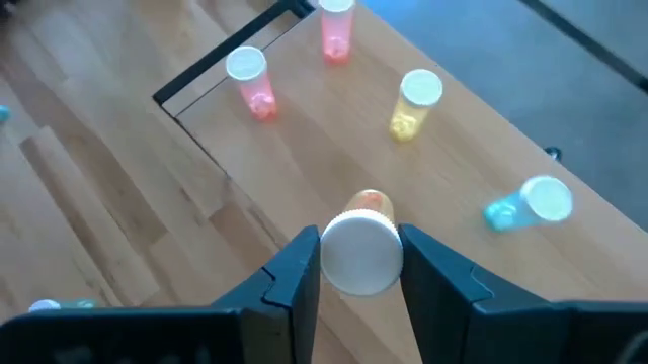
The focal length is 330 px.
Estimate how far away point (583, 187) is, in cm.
25.3
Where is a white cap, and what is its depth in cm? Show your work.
Pixel: (360, 241)
Opposite edges: (361, 209), (361, 295)
Size in the image = 295 − 209 = 86 px
True size ≈ 2.6 cm
Distance = focal length × true size ÷ size in the image = 330 × 2.6 ÷ 86 = 10.0 cm
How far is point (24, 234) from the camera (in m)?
0.391
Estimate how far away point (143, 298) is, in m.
0.371
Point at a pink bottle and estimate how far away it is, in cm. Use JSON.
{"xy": [246, 64], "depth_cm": 21.5}
